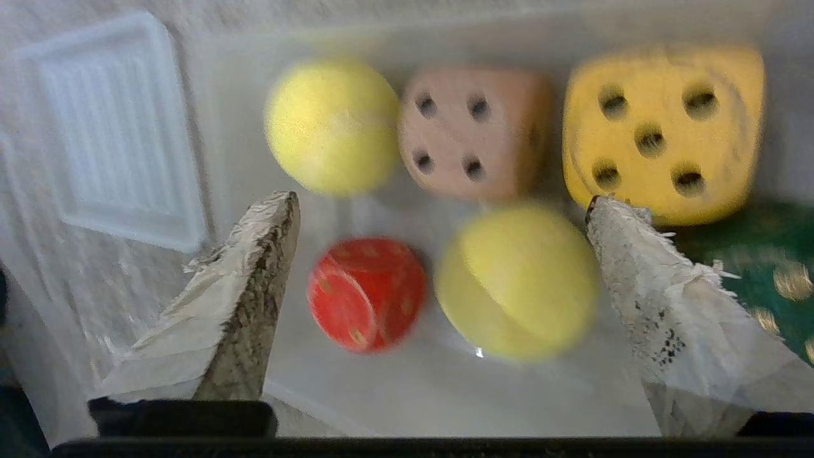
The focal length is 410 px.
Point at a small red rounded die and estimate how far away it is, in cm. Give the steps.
Pixel: (365, 294)
Opposite edges: (308, 295), (425, 295)
Size in the image = 425 - 308 = 117 px
Physical size ≈ 6.4 cm
Distance from the camera = focal length * physical size / size in the image = 410 * 6.4 / 117 = 22.4 cm
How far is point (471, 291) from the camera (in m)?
0.17
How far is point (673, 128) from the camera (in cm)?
12.7
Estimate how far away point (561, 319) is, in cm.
15.5
